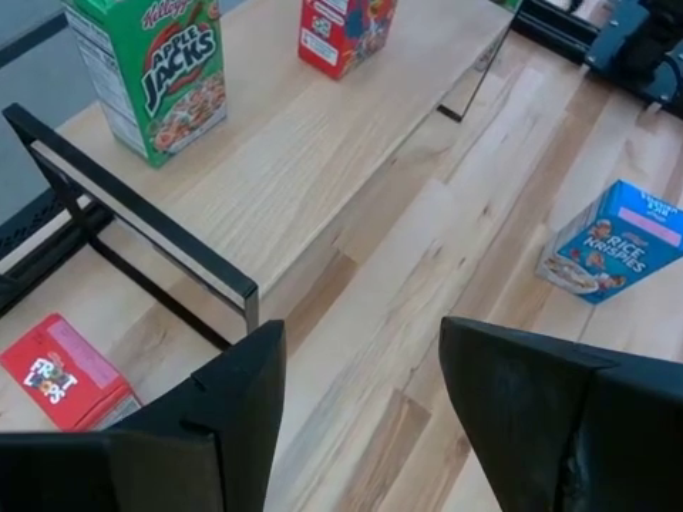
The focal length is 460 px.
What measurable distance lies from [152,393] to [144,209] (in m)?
0.194

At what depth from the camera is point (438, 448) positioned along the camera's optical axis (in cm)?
40.4

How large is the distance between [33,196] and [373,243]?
1.295m

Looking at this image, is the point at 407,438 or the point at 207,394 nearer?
the point at 207,394

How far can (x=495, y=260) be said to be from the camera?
509 mm

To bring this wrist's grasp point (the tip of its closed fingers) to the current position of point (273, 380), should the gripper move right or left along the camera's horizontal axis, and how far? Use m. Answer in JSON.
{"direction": "left", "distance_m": 0.018}

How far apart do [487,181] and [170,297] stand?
1.266ft

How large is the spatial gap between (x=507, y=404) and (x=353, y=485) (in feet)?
1.124

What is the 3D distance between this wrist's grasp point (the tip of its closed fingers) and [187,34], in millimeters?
228

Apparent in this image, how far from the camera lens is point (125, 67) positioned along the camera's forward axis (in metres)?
0.239

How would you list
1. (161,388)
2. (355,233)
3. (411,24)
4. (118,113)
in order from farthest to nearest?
1. (355,233)
2. (411,24)
3. (161,388)
4. (118,113)

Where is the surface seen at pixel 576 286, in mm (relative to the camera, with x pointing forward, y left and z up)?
(491, -246, -32)

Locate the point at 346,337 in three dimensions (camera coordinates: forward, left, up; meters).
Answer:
(0.438, -0.004, -0.078)

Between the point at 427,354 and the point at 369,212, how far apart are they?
0.545ft

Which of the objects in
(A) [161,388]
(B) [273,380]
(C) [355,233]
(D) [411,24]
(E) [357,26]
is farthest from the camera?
(C) [355,233]

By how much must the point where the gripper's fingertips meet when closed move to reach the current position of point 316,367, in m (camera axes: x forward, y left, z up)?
(0.310, 0.028, -0.082)

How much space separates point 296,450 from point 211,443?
358 mm

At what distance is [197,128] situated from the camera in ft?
1.061

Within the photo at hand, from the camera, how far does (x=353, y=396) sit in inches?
16.27

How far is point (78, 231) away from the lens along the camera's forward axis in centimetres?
42.5

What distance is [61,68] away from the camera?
1.594 metres

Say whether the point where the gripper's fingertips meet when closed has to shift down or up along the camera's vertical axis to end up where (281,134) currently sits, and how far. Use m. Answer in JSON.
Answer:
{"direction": "up", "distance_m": 0.112}

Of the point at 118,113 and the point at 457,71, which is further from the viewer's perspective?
the point at 457,71

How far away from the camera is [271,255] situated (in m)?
0.297

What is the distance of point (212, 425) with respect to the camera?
0.058 metres

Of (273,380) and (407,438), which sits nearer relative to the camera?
(273,380)

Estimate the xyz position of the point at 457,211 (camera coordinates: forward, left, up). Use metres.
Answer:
(0.534, -0.132, 0.051)
